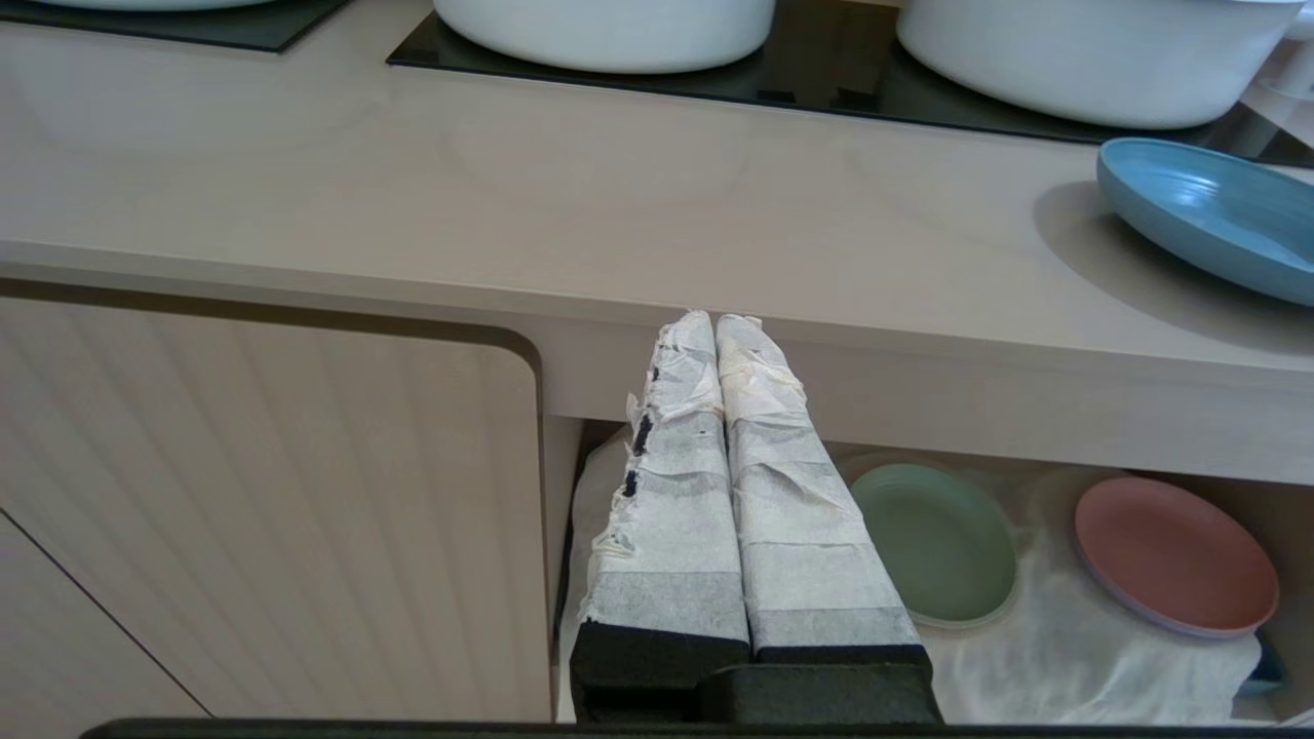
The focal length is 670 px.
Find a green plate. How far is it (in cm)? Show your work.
Location: (933, 541)
Edge pixels: (909, 463), (980, 618)
Size in the image = √((980 - 909)² + (618 - 463)²) = 170 px
Actual size ≈ 18.9 cm
Distance from the camera = focal length × actual size / size in the image = 670 × 18.9 / 170 = 74.5 cm
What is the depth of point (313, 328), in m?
0.364
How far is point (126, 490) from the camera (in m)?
0.481
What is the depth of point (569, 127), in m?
0.491
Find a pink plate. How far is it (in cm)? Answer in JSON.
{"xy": [1173, 554], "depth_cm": 77.9}
